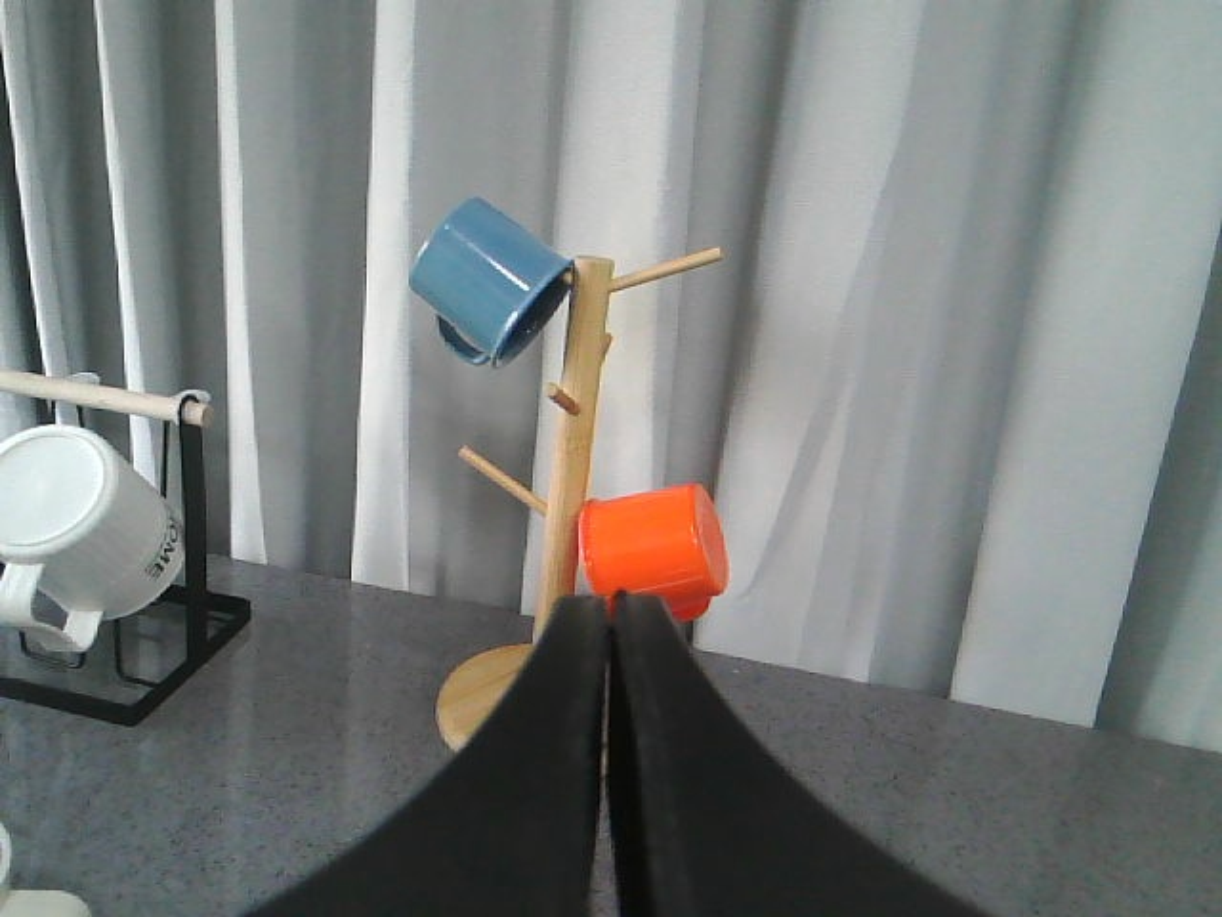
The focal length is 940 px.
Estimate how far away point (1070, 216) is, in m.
0.566
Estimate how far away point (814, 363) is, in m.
0.606
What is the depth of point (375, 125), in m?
0.616
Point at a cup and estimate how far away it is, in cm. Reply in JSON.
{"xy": [90, 539], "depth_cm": 48.8}
